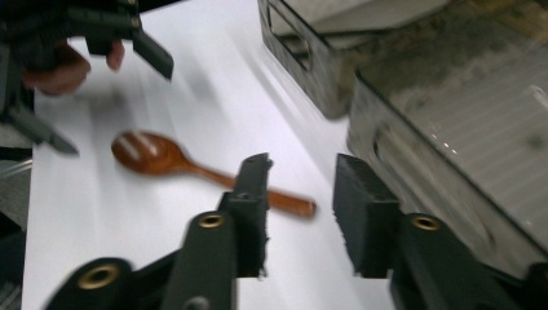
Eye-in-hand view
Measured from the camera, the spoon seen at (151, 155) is 233 mm away.
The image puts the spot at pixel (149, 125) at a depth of 276 mm.
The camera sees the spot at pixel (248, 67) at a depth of 311 mm.
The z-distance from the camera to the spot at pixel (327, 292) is 173 mm.
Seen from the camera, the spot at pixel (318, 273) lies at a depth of 180 mm.
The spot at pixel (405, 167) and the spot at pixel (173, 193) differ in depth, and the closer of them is the spot at pixel (405, 167).
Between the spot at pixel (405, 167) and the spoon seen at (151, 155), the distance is 191 mm.
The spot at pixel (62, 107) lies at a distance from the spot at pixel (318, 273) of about 318 mm.
